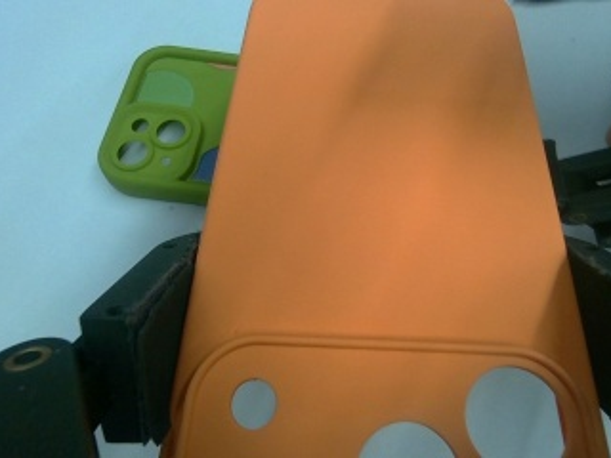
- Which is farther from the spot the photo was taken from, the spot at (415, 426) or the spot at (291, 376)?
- The spot at (415, 426).
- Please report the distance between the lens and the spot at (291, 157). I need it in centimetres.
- 8.4 centimetres.
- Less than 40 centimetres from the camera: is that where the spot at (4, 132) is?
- Yes.
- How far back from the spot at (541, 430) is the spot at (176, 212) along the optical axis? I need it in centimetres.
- 3.4 centimetres.
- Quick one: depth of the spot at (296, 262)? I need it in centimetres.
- 7.5 centimetres.
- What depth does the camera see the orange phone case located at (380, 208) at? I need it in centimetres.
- 7.8 centimetres.
